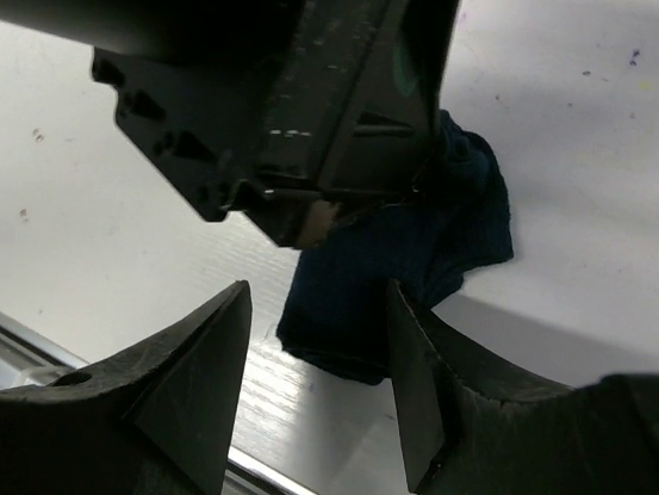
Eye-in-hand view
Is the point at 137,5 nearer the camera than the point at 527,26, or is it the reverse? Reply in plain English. It looks like the point at 137,5 is nearer.
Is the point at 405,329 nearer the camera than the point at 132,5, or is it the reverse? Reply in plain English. It looks like the point at 132,5 is nearer.
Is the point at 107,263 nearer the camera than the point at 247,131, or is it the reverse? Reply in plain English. It looks like the point at 247,131 is nearer.
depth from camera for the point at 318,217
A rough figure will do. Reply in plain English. 0.08 meters, roughly.
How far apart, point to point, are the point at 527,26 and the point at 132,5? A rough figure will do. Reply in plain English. Roughly 0.16 meters in a straight line.
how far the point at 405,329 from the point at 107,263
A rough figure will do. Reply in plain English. Roughly 0.15 meters.
